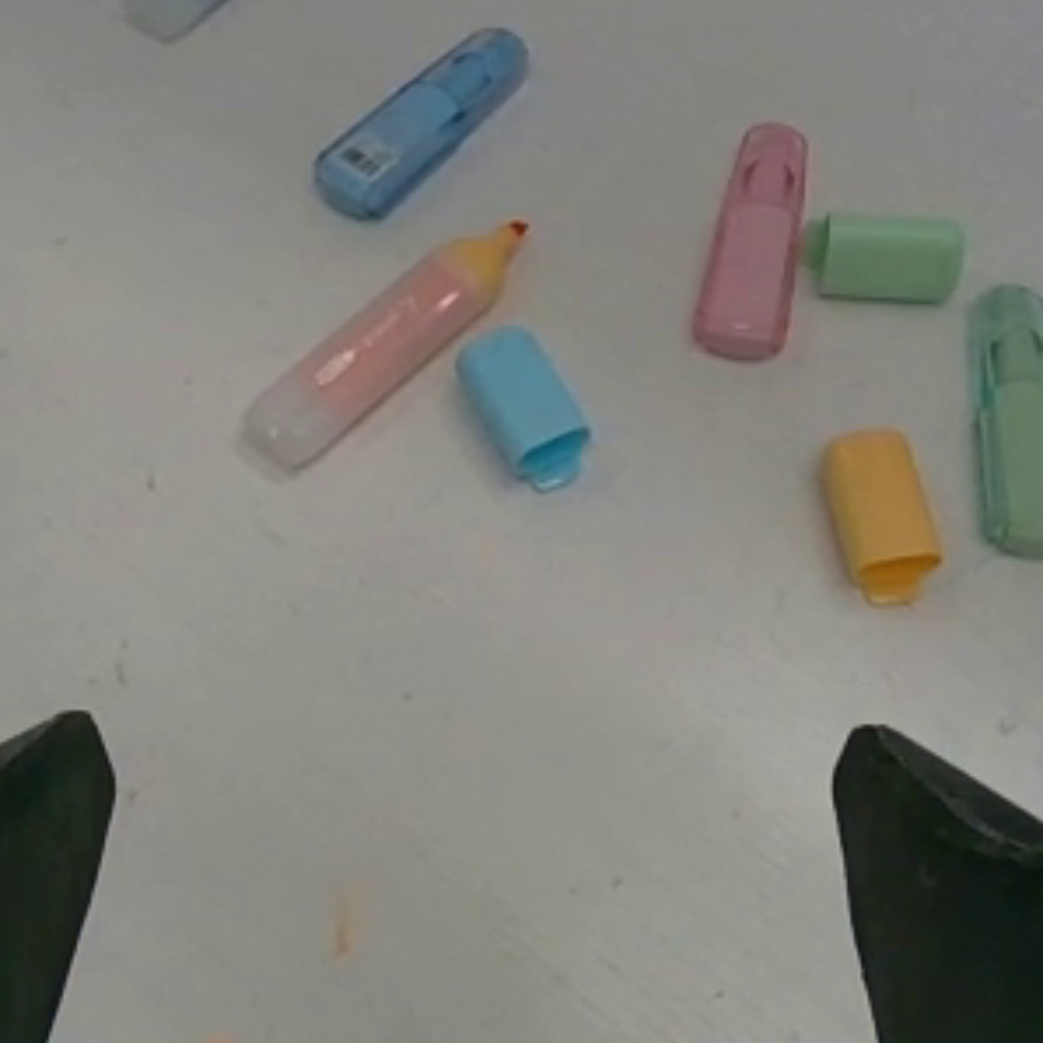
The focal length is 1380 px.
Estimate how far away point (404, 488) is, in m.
0.376
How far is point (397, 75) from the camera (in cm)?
44.6
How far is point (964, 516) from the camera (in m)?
0.372
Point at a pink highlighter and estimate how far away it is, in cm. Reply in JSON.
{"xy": [754, 243], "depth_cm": 39.8}
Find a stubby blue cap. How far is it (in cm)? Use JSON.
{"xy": [519, 400], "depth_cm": 36.8}
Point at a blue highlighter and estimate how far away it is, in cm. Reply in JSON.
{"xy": [372, 166], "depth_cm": 41.1}
